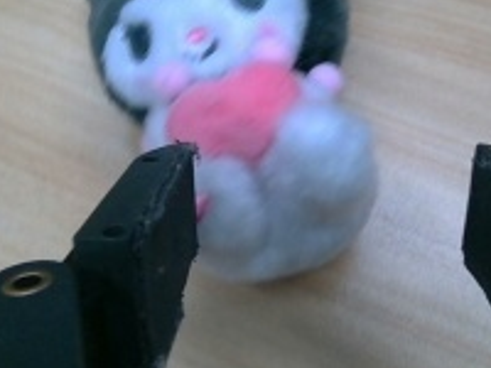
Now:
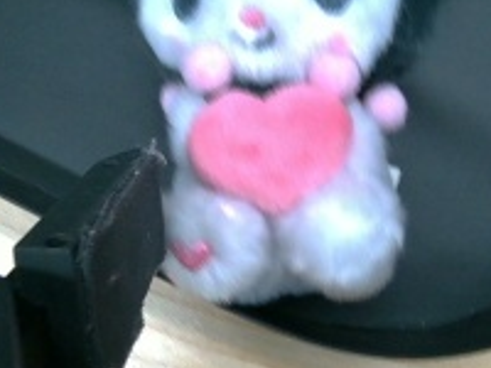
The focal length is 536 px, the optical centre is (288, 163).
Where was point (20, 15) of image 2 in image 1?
out of view
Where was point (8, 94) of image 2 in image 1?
out of view
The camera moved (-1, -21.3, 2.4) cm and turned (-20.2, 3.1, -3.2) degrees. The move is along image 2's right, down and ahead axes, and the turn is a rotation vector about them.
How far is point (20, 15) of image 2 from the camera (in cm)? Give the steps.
Match in image 1: out of view, so can't triangulate
Estimated depth ≈ 15.1 cm
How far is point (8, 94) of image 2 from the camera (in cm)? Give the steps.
Match in image 1: out of view, so can't triangulate
Estimated depth ≈ 14.8 cm
